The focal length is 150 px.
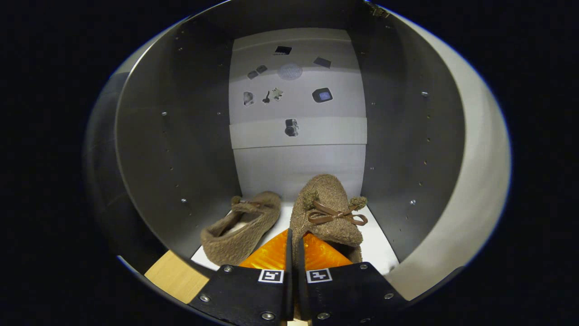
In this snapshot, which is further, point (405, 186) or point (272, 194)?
point (272, 194)

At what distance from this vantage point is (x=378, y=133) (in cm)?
25.8

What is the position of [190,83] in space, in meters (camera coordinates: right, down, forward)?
(-0.195, -0.186, 0.181)

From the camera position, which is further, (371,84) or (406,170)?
(371,84)

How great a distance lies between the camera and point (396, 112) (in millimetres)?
177

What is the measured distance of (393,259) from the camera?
15.1 cm

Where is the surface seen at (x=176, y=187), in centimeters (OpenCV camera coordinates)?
(-18.6, 3.4, 18.1)

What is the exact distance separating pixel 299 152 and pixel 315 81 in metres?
0.210

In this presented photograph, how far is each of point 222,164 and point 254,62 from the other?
327 mm

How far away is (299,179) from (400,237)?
27.8cm

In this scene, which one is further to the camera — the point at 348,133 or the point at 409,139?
the point at 348,133

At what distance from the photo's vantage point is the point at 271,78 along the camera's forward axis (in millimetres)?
308

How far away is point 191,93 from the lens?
0.631 ft

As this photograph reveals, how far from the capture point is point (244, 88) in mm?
320

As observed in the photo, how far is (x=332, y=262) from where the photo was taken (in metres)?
0.078

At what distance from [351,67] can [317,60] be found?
8.9 centimetres

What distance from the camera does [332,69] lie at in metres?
0.284
